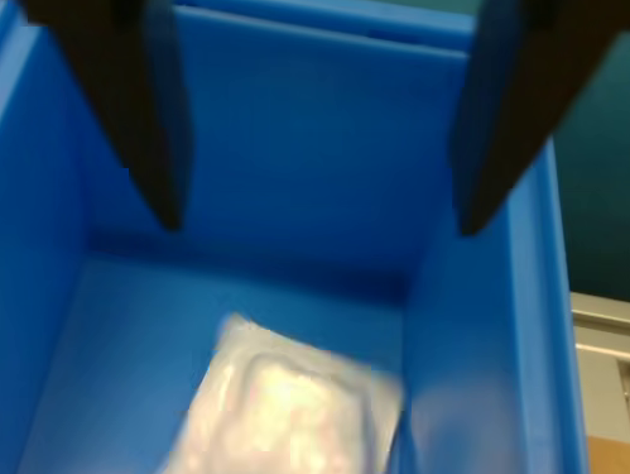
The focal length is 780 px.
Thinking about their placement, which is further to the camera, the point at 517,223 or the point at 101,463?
the point at 101,463

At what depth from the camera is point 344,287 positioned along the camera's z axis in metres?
0.32

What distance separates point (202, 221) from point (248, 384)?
69 mm

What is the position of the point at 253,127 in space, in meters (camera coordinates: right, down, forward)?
(-0.021, -0.037, 0.263)

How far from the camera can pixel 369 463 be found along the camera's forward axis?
0.884ft

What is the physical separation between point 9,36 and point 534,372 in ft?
0.52

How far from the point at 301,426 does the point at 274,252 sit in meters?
0.08

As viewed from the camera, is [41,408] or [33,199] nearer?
[33,199]

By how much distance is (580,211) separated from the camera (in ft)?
1.76

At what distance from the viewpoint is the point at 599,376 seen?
14.08 inches

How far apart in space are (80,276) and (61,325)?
0.03m

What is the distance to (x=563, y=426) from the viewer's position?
16.4cm

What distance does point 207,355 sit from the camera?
0.30 metres

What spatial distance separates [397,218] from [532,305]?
110 millimetres

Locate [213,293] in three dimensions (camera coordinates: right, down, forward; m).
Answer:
(-0.041, 0.023, 0.316)

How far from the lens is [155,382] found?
0.29 metres

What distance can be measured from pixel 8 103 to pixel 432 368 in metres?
0.15

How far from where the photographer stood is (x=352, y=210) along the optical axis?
0.29 m

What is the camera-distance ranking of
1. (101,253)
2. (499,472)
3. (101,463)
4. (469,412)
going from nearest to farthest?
(499,472)
(469,412)
(101,463)
(101,253)

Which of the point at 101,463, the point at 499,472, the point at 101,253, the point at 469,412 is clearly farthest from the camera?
the point at 101,253

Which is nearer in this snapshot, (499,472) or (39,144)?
(499,472)

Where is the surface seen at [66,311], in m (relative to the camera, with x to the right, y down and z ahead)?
(-0.095, 0.029, 0.298)

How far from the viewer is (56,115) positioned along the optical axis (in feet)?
0.79
